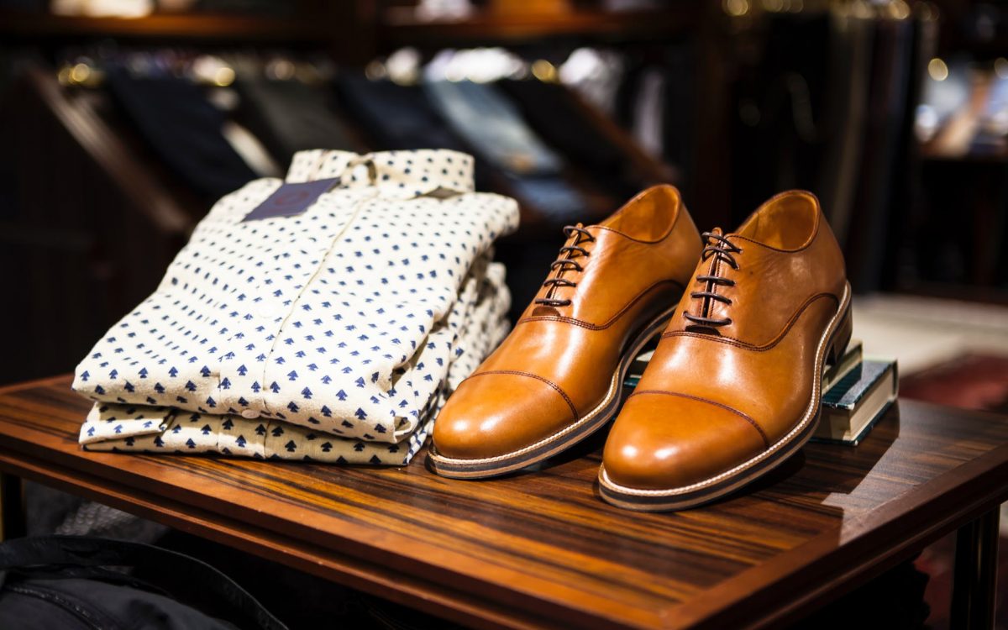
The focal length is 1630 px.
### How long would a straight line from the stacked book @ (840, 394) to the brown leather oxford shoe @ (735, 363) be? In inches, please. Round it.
7in

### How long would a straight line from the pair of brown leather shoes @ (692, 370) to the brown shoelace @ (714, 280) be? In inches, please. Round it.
3in

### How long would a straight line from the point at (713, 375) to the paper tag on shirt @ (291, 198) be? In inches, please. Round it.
17in

